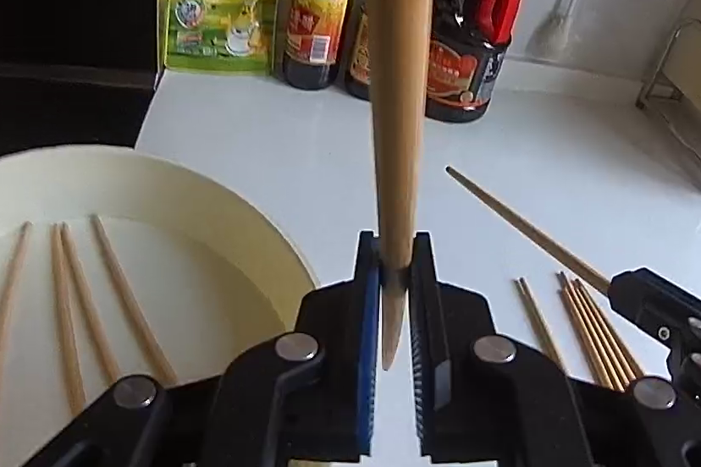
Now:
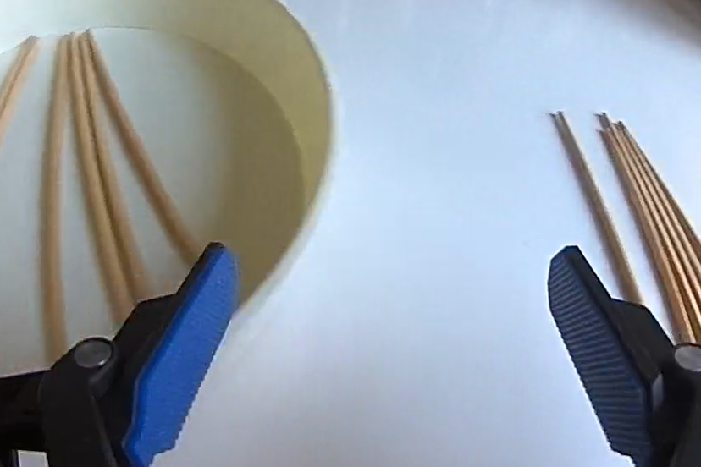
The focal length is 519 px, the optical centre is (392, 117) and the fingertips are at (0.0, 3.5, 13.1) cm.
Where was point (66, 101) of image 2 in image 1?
[70, 288]
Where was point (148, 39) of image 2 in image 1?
[139, 230]
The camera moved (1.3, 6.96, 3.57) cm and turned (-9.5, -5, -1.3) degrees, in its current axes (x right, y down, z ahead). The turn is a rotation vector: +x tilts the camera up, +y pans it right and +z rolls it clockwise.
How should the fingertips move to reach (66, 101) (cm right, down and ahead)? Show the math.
In image 1: (70, 288)
Lens distortion: too large to triangulate
Depth: about 26.2 cm
Right of the camera: about -19.2 cm
Down from the camera: about -1.0 cm
From the fingertips = (right, down, depth) - fingertips = (-19.2, -1.0, 26.2) - (0.0, 3.5, 13.1) = (-19.2, -4.5, 13.1) cm
Between the fingers? no
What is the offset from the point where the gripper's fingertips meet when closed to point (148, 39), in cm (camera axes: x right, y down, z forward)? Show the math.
In image 1: (139, 230)
Lens distortion: too large to triangulate
Depth: about 31.4 cm
Right of the camera: about -16.2 cm
Down from the camera: about -5.2 cm
From the fingertips = (right, down, depth) - fingertips = (-16.2, -5.2, 31.4) - (0.0, 3.5, 13.1) = (-16.2, -8.7, 18.3) cm
Between the fingers? no
